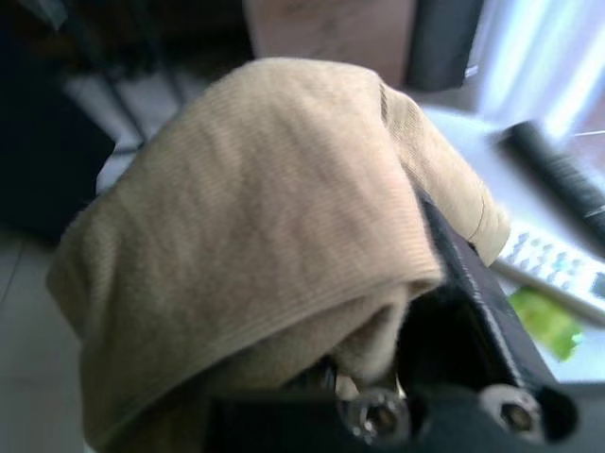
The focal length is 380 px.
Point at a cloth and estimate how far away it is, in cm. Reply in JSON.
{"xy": [246, 199], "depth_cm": 5.8}
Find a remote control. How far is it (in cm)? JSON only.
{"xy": [557, 259], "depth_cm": 26.0}
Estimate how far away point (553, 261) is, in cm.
25.9
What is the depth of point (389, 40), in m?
0.902
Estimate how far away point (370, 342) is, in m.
0.061
